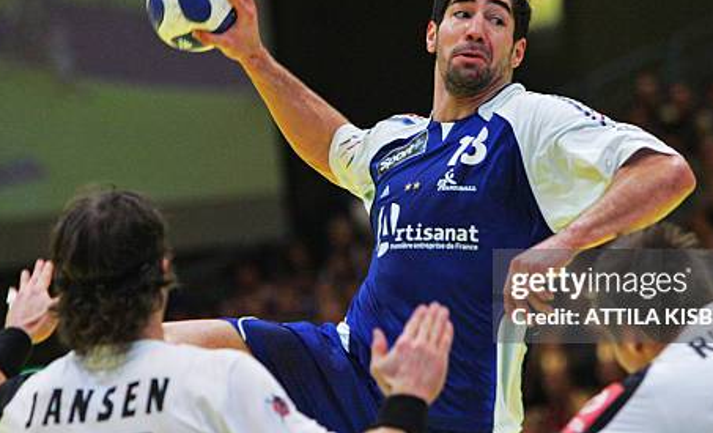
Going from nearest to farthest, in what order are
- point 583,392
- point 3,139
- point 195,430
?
point 195,430
point 583,392
point 3,139

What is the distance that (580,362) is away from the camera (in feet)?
86.8

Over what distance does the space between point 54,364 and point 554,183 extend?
11.3ft

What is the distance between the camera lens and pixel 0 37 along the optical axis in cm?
3757

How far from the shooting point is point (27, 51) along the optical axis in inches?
1485

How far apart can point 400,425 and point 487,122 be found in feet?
13.2

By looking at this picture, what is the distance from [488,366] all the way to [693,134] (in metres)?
20.2

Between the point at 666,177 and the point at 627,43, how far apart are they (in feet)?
99.5

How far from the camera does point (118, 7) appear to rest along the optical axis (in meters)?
38.1

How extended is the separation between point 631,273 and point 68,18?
27.9 metres

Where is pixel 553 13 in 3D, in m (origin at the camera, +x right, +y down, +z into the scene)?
(2.81, -2.90, 40.91)

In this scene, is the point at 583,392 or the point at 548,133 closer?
the point at 548,133

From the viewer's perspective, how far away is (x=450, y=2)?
12.8 meters

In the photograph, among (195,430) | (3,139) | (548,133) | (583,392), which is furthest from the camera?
(3,139)

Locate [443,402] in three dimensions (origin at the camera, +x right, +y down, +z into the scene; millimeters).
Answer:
(354, 759, 11704)

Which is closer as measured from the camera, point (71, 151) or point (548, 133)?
point (548, 133)

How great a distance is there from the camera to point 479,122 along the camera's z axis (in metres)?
12.3

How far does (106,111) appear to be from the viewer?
125 feet

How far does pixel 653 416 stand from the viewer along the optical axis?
27.3 ft

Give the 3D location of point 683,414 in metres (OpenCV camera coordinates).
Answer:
(0.95, 0.58, 8.29)

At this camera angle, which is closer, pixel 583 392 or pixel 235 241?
pixel 583 392

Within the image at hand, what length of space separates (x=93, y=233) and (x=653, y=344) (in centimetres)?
204

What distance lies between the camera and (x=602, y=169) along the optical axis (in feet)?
36.7
